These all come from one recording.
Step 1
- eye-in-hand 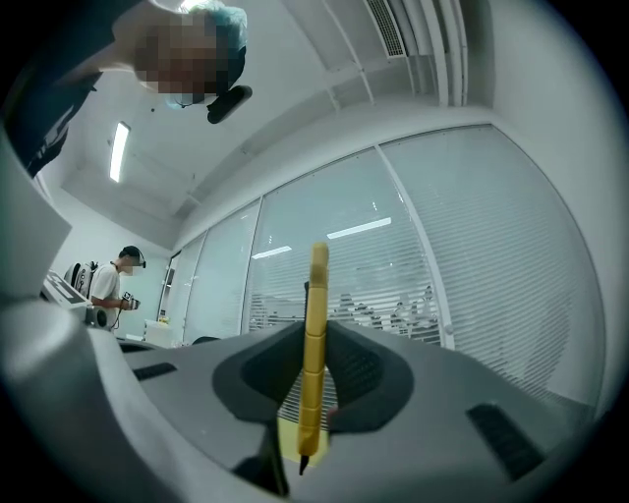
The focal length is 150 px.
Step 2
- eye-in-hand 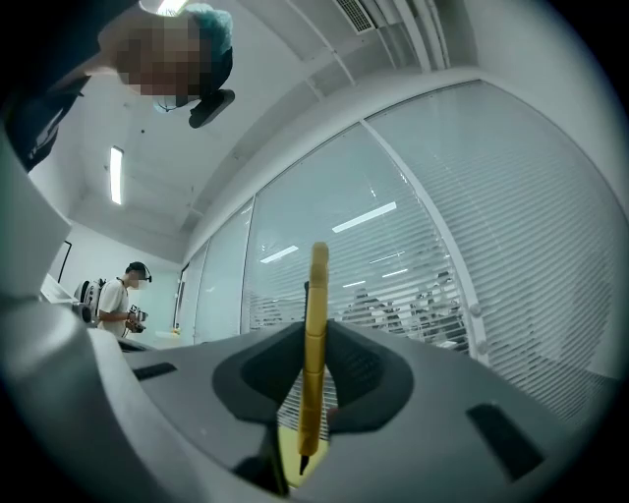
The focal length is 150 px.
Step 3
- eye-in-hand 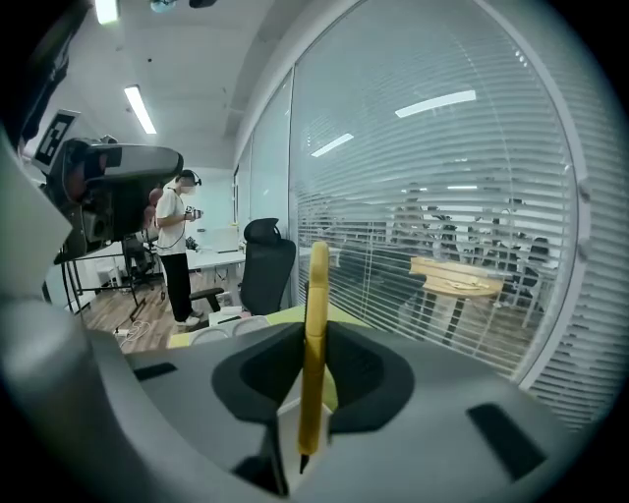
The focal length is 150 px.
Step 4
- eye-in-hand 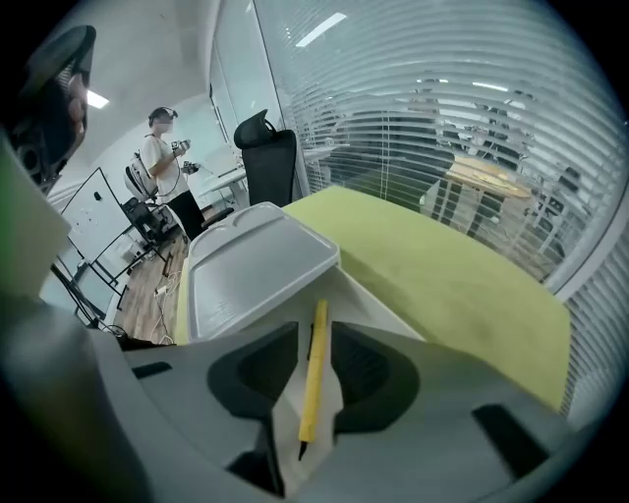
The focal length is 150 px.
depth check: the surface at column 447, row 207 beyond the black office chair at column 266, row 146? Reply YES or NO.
NO.
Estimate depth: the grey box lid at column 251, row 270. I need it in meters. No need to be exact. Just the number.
0.18
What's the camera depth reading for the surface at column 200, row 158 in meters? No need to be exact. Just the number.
2.36
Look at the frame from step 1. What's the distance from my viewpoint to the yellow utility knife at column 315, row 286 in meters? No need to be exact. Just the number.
0.11
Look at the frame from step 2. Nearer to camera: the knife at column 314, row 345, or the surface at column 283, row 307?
knife at column 314, row 345
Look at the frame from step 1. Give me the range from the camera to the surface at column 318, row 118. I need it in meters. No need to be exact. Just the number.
1.57
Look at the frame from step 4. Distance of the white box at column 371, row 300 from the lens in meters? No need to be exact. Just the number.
0.14
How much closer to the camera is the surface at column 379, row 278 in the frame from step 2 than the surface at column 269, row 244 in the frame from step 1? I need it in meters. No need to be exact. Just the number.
0.55
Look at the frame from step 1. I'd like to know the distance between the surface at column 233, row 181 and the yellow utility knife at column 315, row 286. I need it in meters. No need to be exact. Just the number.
2.48
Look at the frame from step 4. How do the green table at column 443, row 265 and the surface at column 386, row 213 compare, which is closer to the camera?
green table at column 443, row 265
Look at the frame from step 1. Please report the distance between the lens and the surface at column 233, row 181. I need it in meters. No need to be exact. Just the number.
1.98
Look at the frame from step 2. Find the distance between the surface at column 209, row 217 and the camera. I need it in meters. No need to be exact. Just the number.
2.16
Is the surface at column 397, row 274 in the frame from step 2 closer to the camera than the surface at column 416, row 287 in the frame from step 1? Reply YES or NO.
YES.
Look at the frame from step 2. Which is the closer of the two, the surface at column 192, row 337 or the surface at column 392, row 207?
surface at column 392, row 207
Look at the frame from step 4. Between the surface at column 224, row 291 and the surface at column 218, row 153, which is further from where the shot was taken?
surface at column 218, row 153
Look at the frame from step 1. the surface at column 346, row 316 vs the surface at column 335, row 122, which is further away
surface at column 335, row 122
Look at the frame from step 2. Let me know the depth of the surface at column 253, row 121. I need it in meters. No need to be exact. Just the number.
1.45
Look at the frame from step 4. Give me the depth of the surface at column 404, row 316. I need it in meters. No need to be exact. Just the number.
0.18
